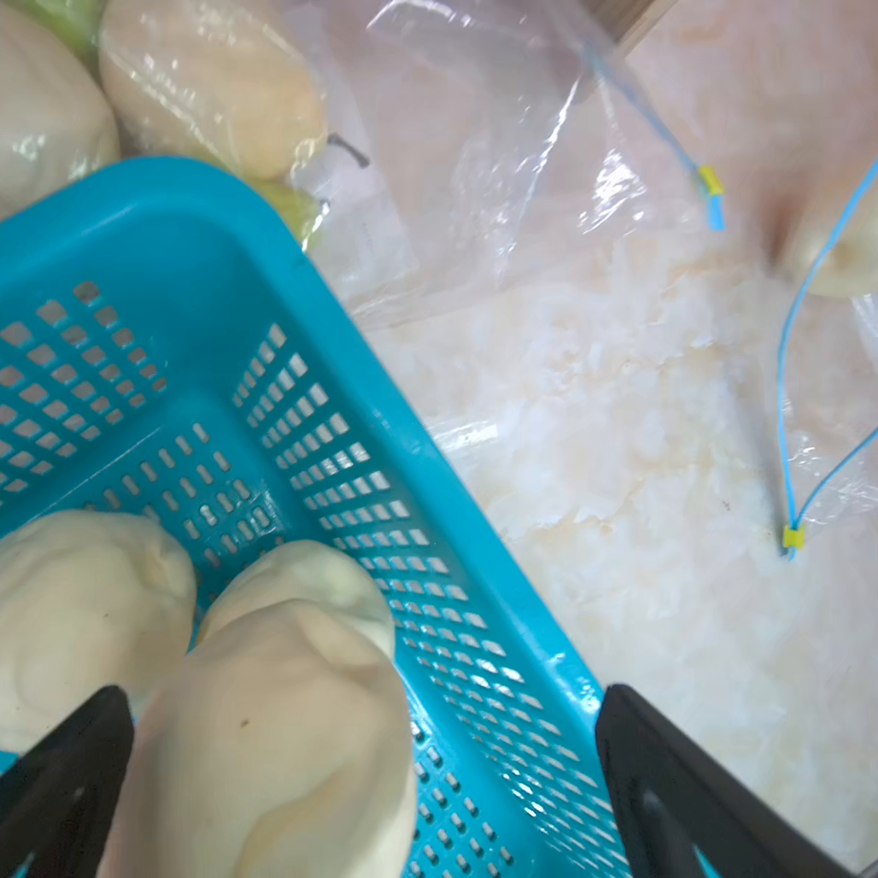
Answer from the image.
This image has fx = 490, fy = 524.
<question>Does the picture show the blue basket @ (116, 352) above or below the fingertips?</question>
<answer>above</answer>
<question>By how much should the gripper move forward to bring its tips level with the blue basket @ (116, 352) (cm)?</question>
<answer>9.8 centimetres</answer>
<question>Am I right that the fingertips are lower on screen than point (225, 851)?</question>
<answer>no</answer>
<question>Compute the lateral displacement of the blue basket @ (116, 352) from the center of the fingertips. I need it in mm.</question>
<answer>86 millimetres left</answer>
